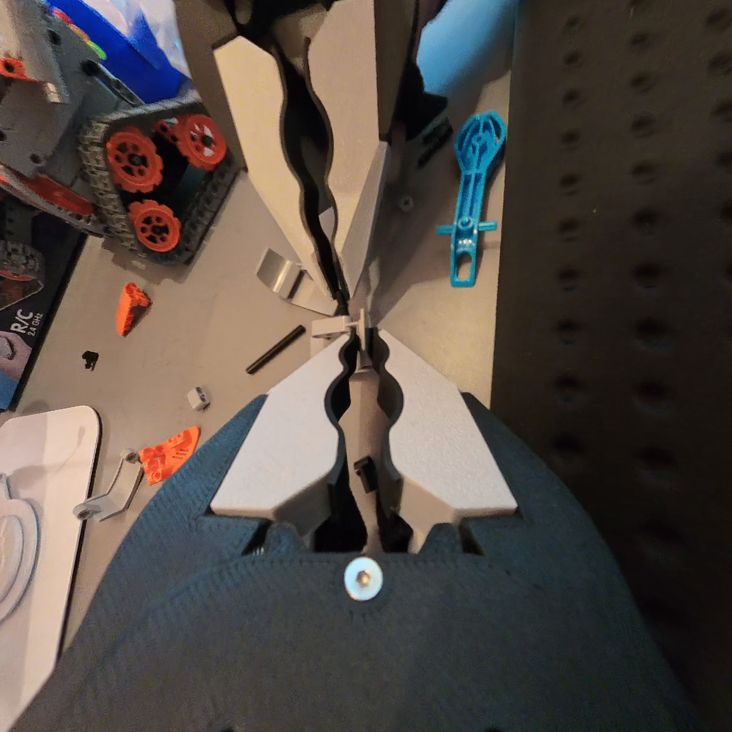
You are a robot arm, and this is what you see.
The pin near (339, 297) is at a depth of 6.0 inches.
The segment joining the pin near (339, 297) and the grey table near (206, 317) has a length of 5.1 inches.
Comparing how far the point at (432, 162) and the point at (657, 608) are from the camera, the nearer is the point at (657, 608).
